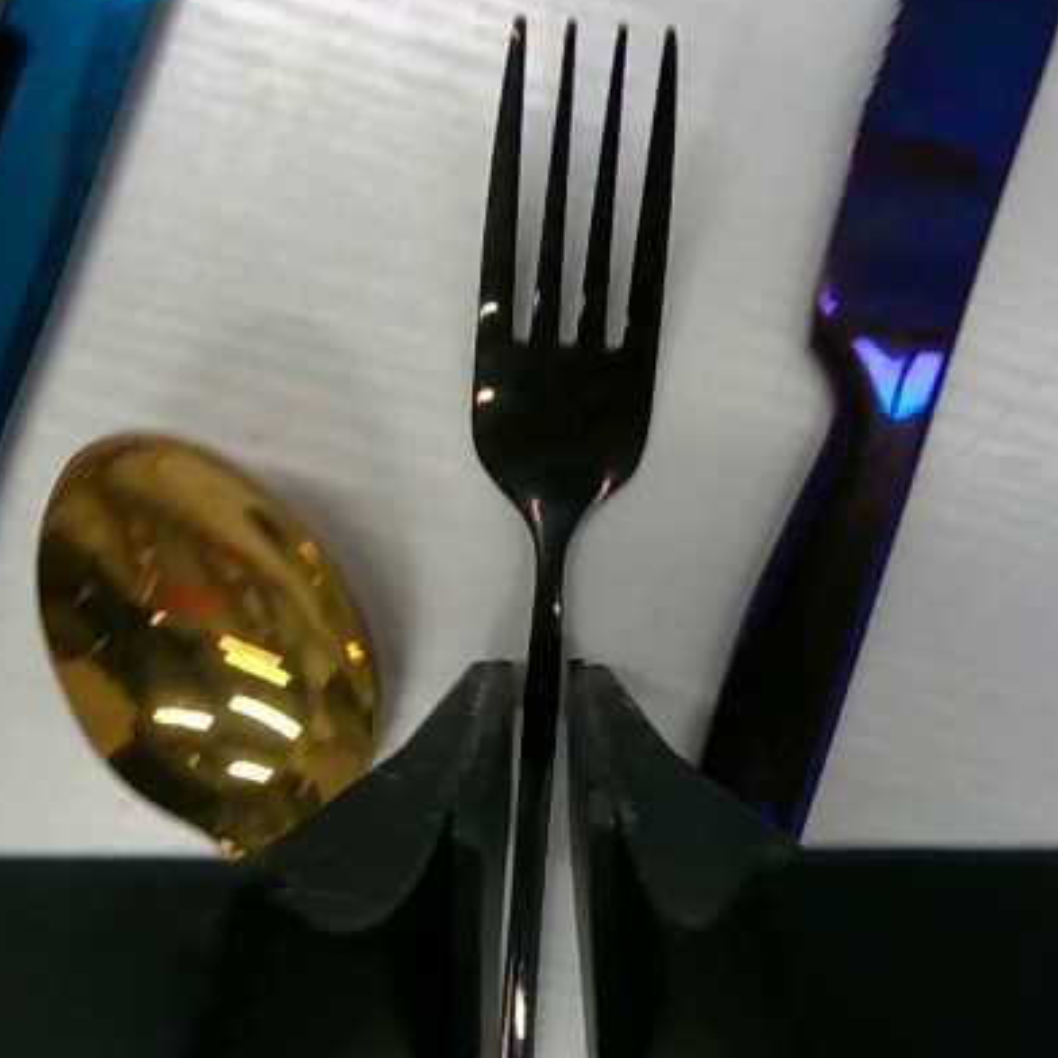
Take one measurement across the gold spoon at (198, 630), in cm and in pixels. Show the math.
True size ≈ 3.6 cm
Edges: (80, 723), (314, 540)
Size in pixels = √((314 − 80)² + (723 − 540)²) = 297 px
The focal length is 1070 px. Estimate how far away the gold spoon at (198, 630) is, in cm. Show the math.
Depth = focal length × true size ÷ size in pixels = 1070 × 3.6 ÷ 297 = 13.0 cm
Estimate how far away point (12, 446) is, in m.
0.143
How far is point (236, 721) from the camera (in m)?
0.125
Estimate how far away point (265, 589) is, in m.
0.121
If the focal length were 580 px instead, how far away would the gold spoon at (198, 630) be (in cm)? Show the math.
Depth = focal length × true size ÷ size in pixels = 580 × 3.6 ÷ 297 = 7.0 cm
